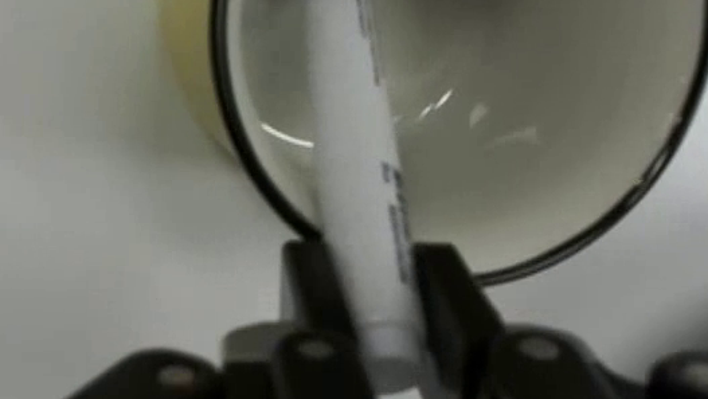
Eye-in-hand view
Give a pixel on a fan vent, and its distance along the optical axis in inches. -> Not in this picture
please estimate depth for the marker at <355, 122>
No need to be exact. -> 7 inches
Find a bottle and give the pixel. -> Bottle not found
